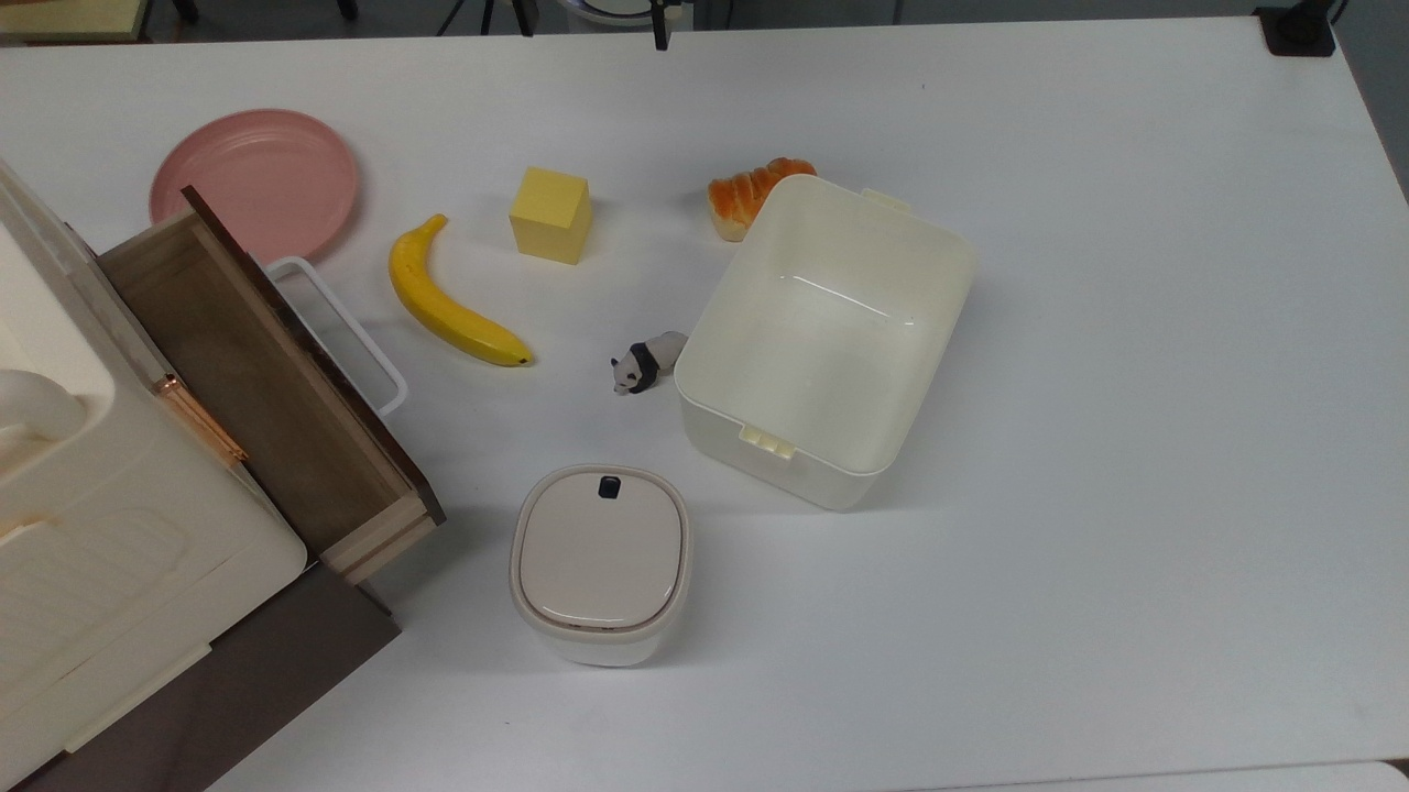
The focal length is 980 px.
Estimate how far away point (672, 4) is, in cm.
62.6
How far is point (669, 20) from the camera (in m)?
0.63
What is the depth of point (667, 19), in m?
0.63
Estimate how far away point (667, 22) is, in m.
0.63
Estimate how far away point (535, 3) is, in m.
0.66
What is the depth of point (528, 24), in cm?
65.6
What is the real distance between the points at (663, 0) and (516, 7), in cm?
10.3
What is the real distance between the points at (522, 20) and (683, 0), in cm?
11.8
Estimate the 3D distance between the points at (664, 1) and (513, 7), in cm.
10.9
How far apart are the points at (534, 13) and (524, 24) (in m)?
0.01
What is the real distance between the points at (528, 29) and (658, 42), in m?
0.09
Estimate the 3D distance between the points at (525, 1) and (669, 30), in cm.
9.6
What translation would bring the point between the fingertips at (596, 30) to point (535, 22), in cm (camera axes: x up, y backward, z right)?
0.6, -0.3, -4.1
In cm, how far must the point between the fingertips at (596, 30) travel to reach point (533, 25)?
4.3
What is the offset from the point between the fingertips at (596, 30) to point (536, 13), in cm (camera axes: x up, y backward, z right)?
1.2, -0.3, -4.1
